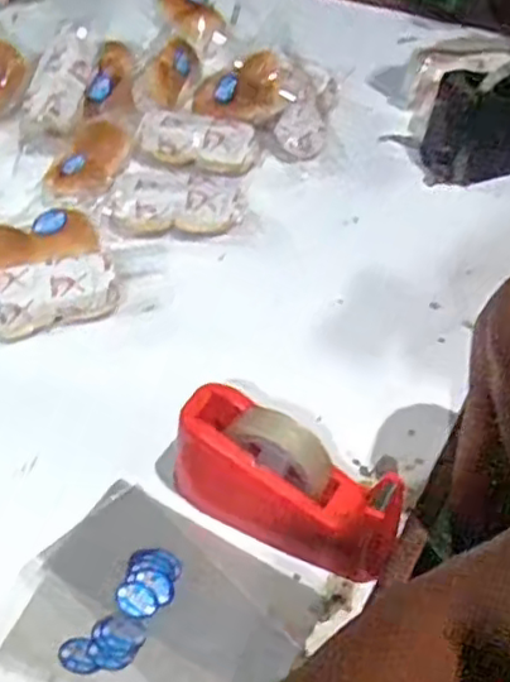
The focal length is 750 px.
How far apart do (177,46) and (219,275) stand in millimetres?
497

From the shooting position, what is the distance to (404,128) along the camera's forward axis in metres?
1.108

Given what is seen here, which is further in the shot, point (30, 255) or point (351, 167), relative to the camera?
point (351, 167)

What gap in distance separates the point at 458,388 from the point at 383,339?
0.325 ft

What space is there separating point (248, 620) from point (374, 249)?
0.474 metres

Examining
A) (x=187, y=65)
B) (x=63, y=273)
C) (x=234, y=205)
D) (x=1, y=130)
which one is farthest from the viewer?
(x=187, y=65)

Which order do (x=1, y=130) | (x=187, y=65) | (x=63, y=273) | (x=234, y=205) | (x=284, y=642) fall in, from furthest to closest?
1. (x=187, y=65)
2. (x=1, y=130)
3. (x=234, y=205)
4. (x=63, y=273)
5. (x=284, y=642)

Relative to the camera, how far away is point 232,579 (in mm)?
631

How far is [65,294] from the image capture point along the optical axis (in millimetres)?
794

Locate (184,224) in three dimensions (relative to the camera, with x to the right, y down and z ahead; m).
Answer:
(-0.084, -0.134, 0.916)

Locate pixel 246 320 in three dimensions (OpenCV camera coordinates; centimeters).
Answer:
(-1.0, -2.0, 84.2)

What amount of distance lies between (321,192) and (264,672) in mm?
608

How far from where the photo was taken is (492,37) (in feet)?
4.021

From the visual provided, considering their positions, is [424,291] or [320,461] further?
[424,291]

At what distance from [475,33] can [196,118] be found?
1.536 ft

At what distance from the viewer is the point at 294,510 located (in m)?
0.620

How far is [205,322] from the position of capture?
0.840m

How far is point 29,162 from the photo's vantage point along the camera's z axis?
1020 millimetres

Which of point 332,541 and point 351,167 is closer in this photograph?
point 332,541

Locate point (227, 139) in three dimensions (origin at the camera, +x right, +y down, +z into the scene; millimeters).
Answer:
(-36, -251, 1009)

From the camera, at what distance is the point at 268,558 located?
0.644m

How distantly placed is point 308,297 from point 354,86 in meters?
0.479

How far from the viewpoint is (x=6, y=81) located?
1.169 metres
